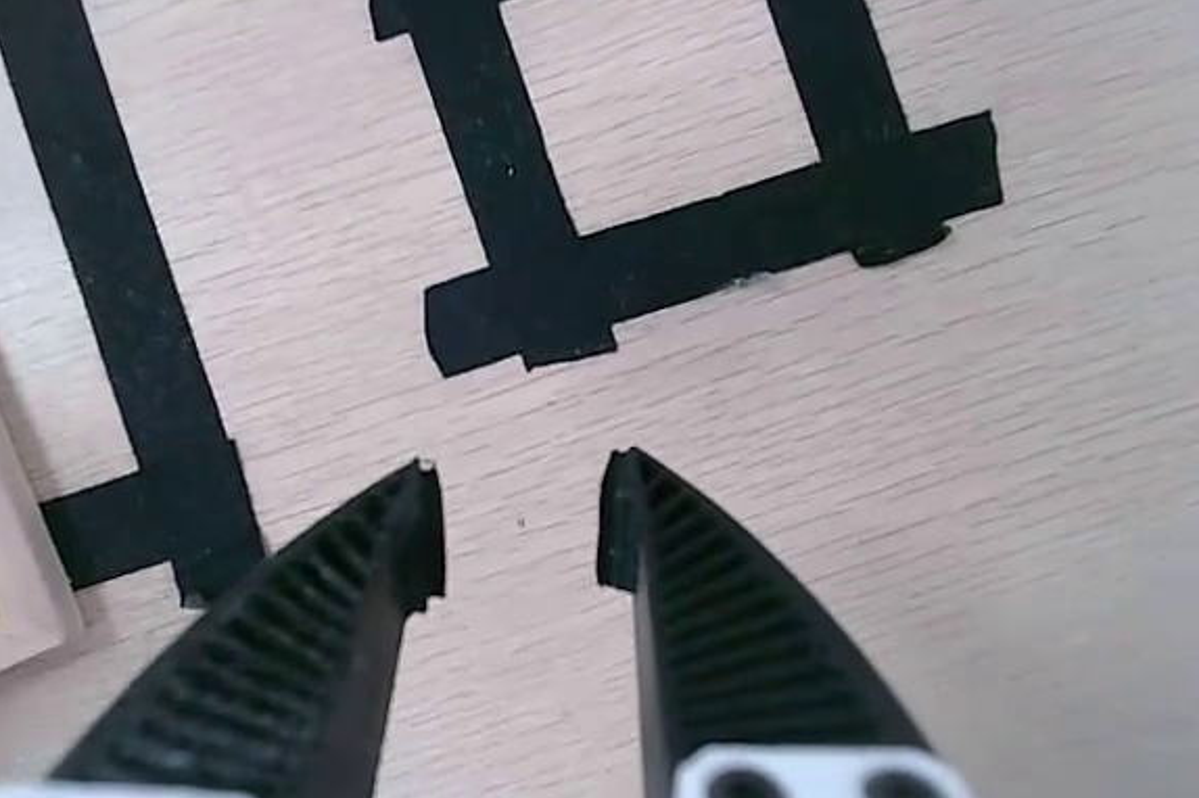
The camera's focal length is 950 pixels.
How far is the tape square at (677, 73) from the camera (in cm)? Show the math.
Actual size ≈ 5.0 cm
Edge pixels: (538, 120), (778, 40)
Size in pixels = √((778 - 538)² + (120 - 40)²) = 253 px
Depth = focal length × actual size / size in pixels = 950 × 5.0 / 253 = 18.8 cm
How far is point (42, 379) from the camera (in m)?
0.191
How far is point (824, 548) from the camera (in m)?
0.184
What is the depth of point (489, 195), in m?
0.189
